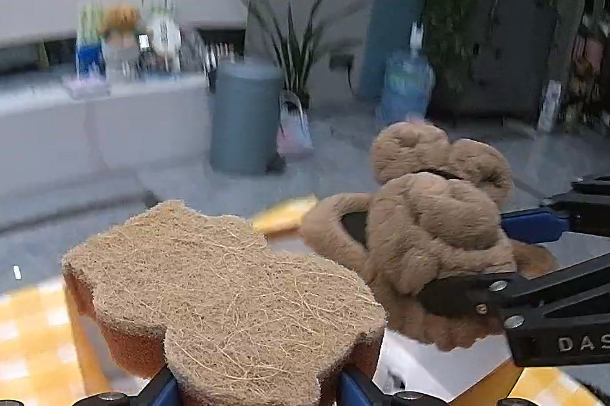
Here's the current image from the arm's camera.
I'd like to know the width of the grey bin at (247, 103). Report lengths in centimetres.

Approximately 23.6 centimetres.

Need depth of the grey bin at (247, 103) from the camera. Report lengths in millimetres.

Approximately 1580 millimetres.

